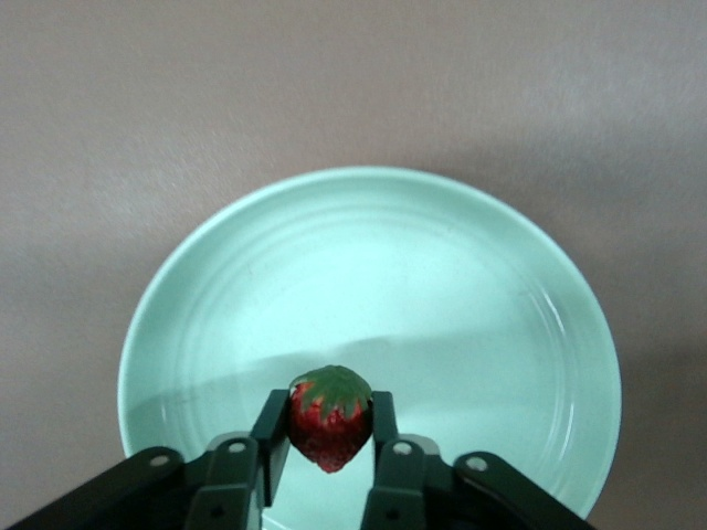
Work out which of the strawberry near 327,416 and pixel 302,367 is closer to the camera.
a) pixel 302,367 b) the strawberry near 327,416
b

